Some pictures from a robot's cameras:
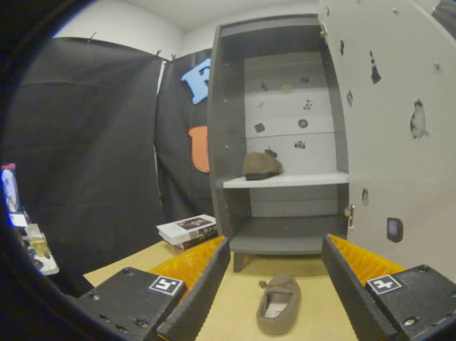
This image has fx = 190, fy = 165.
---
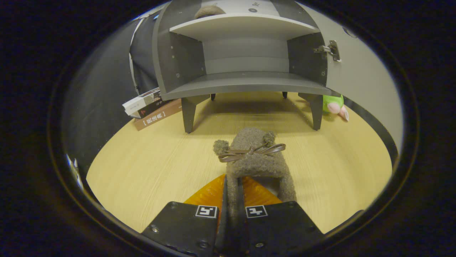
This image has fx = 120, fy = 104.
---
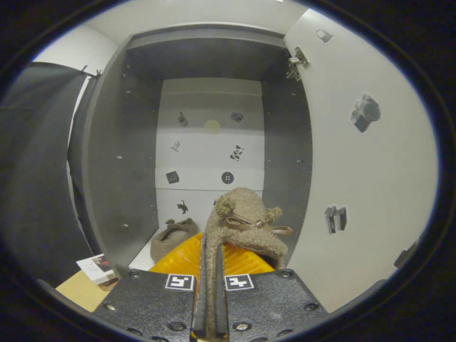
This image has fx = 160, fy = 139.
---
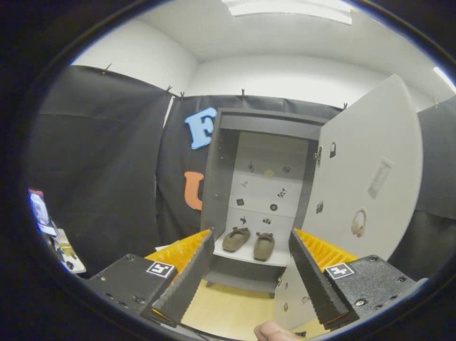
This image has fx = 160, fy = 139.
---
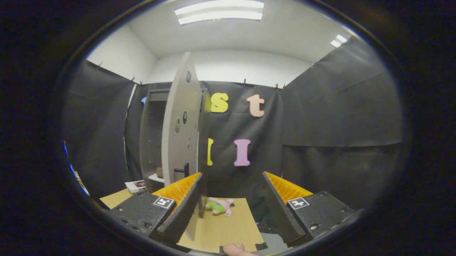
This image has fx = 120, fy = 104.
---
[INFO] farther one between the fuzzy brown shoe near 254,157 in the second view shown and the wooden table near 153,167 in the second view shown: The wooden table.
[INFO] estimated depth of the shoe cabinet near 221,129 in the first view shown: 54.8 cm.
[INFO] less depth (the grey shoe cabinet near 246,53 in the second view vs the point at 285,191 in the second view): The point at 285,191 in the second view.
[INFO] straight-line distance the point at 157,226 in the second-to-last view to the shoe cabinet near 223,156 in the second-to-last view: 101.6 cm.
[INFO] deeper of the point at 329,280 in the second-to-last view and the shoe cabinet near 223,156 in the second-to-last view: The shoe cabinet near 223,156 in the second-to-last view.
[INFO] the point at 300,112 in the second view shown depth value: 32.9 cm.
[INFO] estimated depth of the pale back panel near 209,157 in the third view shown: 47.9 cm.
